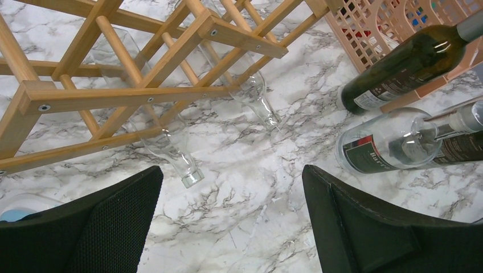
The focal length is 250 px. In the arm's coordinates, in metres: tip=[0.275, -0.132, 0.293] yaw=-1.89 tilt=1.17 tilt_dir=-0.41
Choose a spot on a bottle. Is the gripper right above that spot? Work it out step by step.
Bottle: at (428, 54)
Going straight down, the gripper lands at: (203, 197)
Error right in the picture ≈ 0.285 m
Error up in the picture ≈ 0.180 m
Picture right, in the arm's axes = (cos(yaw), sin(yaw)) = (cos(-1.89), sin(-1.89)) = (-0.314, -0.949)
Picture up, in the arm's axes = (-sin(yaw), cos(yaw)) = (0.949, -0.314)
Move = error right × picture right + error up × picture up = 0.285 × (-0.314, -0.949) + 0.180 × (0.949, -0.314) = (0.081, -0.327) m
Goal = tip + move = (0.275, -0.132) + (0.081, -0.327) = (0.356, -0.459) m
Length of the move = √(0.081² + (-0.327)²) = 0.337 m
Lined up (within 0.02 m)? 0.337 ≥ 0.02, so no
